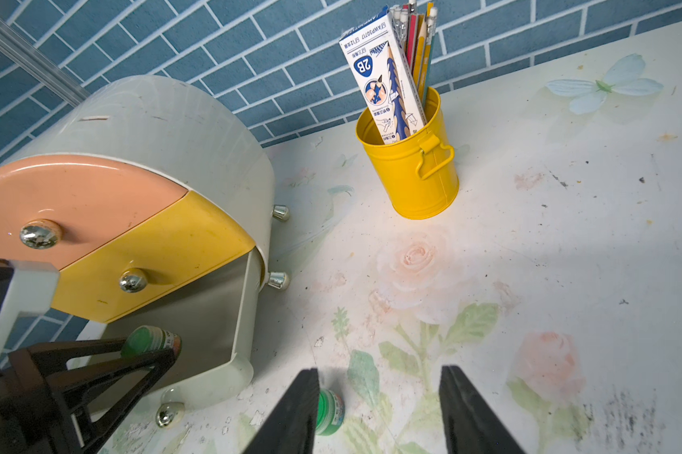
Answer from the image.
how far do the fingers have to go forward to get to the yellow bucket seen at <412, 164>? 8.6 inches
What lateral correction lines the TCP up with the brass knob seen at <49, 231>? 10.5 inches left
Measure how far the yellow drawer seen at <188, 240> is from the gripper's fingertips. 10.0 inches
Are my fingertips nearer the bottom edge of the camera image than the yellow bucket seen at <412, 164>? yes
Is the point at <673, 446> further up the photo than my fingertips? no
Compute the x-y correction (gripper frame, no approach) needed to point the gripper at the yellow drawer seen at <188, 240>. 7.2 inches left, 1.8 inches down
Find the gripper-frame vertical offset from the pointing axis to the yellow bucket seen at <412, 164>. 0.5 inches up
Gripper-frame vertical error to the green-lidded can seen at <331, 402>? 6.1 inches down
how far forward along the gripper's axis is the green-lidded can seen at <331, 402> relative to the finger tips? 3.5 inches
